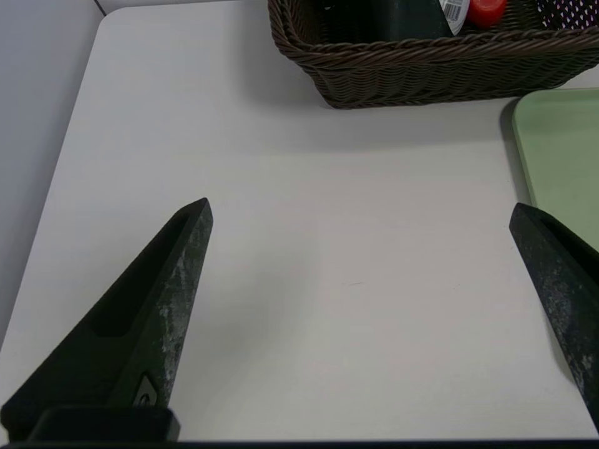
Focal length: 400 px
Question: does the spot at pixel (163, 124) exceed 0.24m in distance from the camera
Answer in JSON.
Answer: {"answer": true}

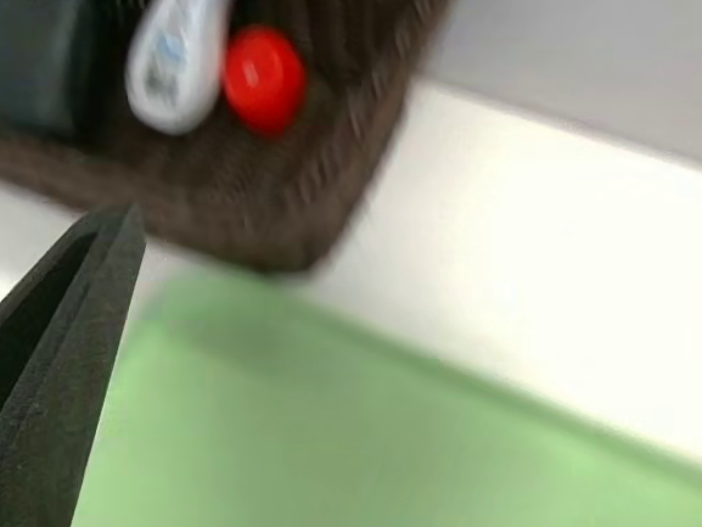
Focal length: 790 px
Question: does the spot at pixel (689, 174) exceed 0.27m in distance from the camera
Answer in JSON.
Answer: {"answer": true}

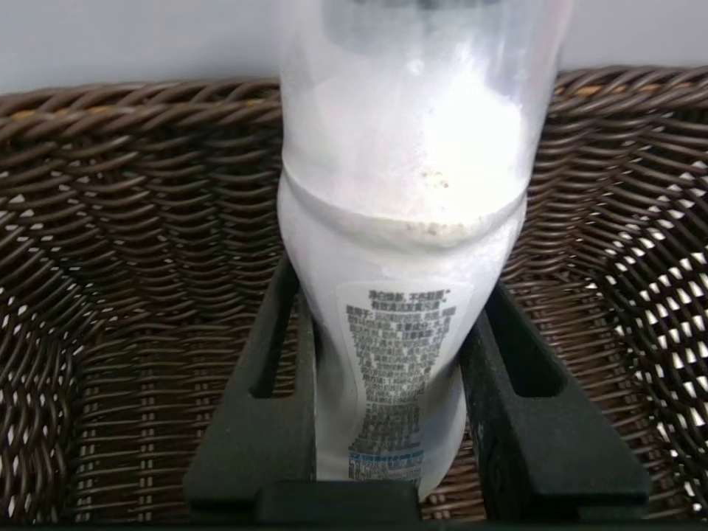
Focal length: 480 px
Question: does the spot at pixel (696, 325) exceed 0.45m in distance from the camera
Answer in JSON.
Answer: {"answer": false}

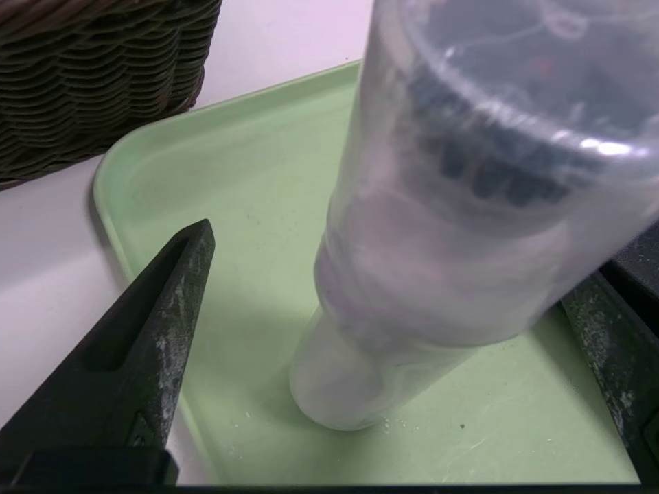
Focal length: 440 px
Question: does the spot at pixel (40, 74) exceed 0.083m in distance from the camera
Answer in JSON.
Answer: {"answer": true}

